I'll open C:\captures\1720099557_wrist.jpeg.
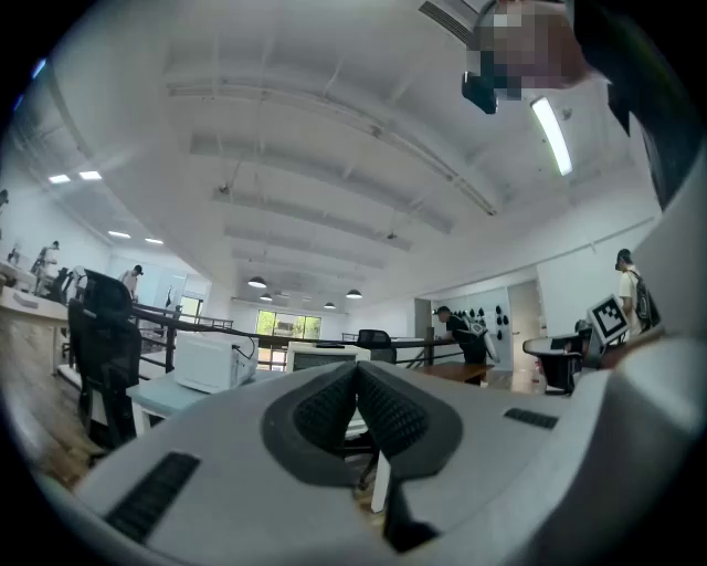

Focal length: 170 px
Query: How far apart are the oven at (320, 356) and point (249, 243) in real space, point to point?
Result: 16.0 ft
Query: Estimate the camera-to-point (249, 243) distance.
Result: 14.4 ft
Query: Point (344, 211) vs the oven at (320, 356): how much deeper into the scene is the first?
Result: 9.6 ft
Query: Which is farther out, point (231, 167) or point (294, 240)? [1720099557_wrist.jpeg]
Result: point (294, 240)
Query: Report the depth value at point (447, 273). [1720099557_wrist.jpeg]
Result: 12.4 ft
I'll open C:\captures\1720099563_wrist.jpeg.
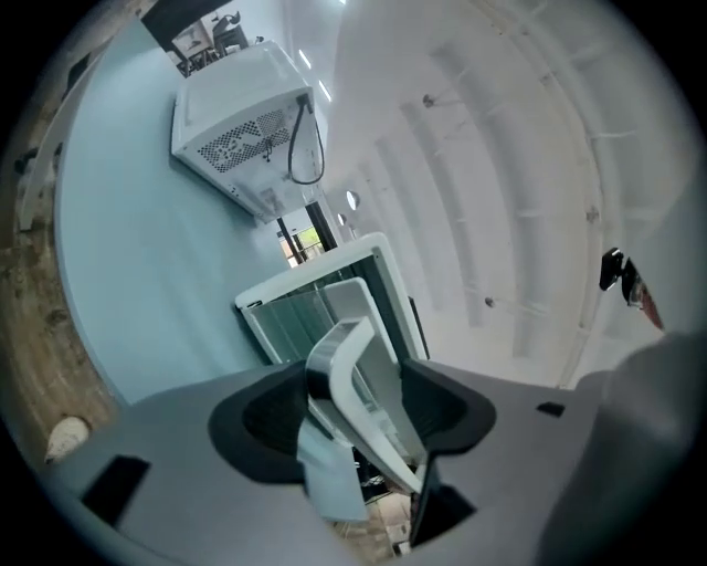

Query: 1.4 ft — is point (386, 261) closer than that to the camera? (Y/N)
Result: Y
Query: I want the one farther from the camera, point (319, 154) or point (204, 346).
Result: point (319, 154)
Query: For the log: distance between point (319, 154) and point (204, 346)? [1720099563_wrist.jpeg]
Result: 1.3 ft
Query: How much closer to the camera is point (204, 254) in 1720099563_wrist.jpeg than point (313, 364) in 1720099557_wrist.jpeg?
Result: 1.8 ft
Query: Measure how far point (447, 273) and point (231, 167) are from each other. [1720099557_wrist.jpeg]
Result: 16.7 ft
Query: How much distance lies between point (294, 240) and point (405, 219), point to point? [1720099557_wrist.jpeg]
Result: 10.2 ft
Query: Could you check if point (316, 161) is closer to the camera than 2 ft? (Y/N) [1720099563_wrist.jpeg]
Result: Y
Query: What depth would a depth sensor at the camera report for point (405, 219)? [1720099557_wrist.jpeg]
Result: 11.5 ft
